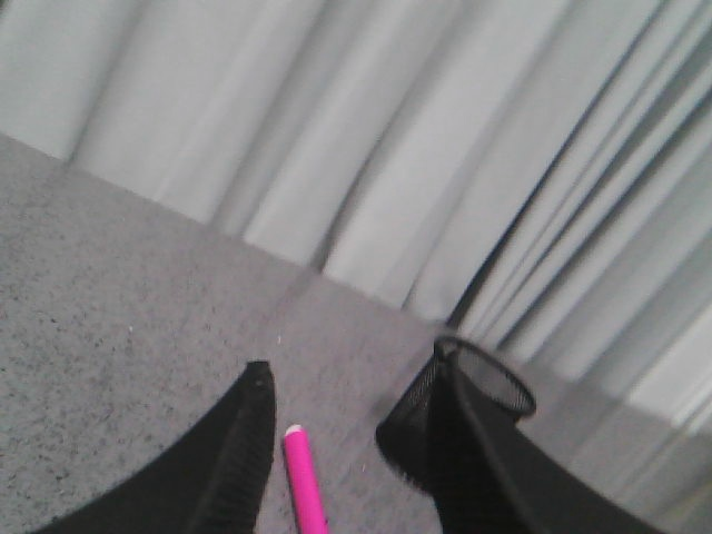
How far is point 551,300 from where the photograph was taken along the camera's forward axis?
0.824m

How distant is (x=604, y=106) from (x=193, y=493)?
0.749 meters

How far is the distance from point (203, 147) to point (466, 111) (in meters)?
0.302

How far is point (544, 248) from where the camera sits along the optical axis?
2.565ft

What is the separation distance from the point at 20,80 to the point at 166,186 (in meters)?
0.162

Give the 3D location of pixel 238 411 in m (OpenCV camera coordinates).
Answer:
(-0.019, 0.027, 0.088)

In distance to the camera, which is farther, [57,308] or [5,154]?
[5,154]

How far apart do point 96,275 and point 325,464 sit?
223 millimetres

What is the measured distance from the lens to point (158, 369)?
368mm

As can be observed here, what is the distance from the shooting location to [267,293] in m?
0.557

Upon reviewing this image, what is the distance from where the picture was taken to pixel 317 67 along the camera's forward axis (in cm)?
60.5

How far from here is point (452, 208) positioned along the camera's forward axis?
0.747 meters

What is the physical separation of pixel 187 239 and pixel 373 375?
9.15 inches

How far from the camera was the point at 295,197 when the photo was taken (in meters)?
0.639

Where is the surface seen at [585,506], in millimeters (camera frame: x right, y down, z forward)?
(28, 32, 67)

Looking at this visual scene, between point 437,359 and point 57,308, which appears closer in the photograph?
point 57,308

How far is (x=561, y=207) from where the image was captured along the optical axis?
0.756 m

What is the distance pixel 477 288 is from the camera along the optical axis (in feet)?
2.651

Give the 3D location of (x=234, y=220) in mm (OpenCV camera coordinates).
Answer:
(-146, -29, 654)

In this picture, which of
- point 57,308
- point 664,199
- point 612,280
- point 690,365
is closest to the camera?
point 57,308

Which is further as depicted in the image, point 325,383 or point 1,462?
point 325,383

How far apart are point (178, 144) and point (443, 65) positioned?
1.012ft

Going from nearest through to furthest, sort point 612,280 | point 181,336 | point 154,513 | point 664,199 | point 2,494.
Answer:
1. point 154,513
2. point 2,494
3. point 181,336
4. point 664,199
5. point 612,280
